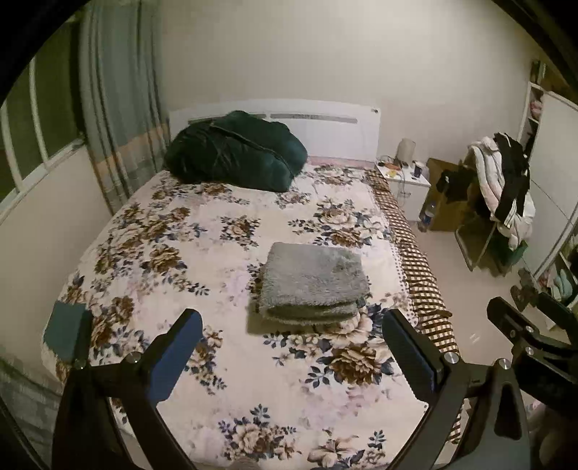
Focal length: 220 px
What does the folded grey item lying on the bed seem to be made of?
It seems to be made of soft fabric.
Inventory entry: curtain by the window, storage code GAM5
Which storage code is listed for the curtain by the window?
The storage code listed for the curtain is GAM5.
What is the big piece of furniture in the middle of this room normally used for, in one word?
Sleeping
How broad is the item at <313, 281>? Roughly is fine. Spell it out.
Two hundred ninety-one millimetres.
the item at <313, 281> or the floral bedspread at <202, 260> nearer to camera
The item at <313, 281>.
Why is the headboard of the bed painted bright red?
It isn't red; it's white.
